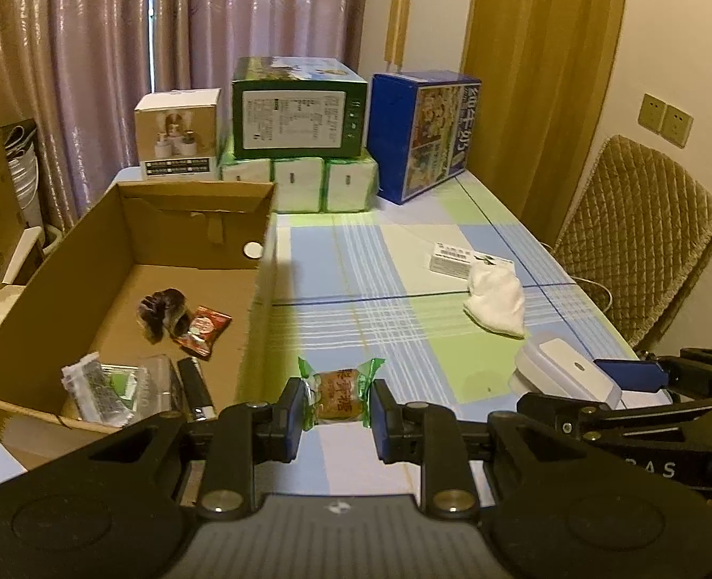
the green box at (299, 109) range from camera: 545 mm
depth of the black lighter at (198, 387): 344 mm
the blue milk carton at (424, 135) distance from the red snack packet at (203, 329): 502 mm
